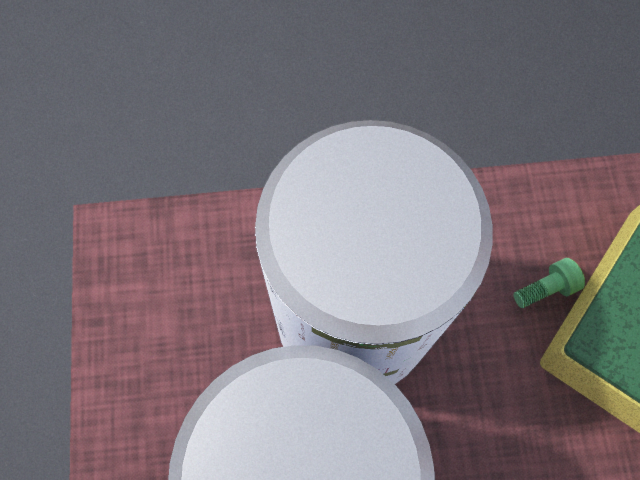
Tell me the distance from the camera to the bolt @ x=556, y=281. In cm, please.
30.1
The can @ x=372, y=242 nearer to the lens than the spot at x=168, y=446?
yep
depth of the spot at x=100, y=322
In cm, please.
30.7
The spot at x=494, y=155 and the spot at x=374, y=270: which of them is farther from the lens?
spot at x=494, y=155
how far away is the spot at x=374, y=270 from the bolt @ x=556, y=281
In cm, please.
14.3
